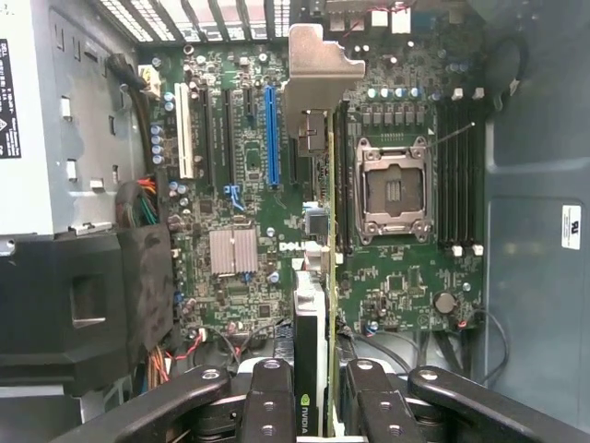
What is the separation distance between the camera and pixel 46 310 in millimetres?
208

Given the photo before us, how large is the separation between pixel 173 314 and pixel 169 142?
16.5 cm

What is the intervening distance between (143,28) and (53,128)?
5.47 inches

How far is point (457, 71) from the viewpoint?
0.344 m

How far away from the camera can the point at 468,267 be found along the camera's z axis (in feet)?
1.193

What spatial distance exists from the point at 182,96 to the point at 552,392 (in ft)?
1.279

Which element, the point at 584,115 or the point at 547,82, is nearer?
the point at 584,115

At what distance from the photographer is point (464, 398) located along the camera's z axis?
3.46 inches

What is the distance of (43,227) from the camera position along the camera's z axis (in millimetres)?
206

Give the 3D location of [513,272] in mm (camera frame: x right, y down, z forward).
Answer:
(194, 42, 319)

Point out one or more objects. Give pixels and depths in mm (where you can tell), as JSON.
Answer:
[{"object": "gpu", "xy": [313, 305]}, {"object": "bracket", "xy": [318, 65]}, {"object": "CPU socket", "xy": [395, 189], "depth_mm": 352}]

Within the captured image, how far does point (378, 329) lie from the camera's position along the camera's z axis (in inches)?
14.42

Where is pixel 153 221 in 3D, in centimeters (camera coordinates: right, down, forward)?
(-12.6, -0.3, 32.4)

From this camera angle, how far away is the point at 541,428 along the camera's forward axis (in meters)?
0.075

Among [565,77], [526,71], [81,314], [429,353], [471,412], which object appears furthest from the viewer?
[429,353]

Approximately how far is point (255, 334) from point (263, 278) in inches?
2.26

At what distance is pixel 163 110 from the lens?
341 mm

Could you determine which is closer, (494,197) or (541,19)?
(541,19)
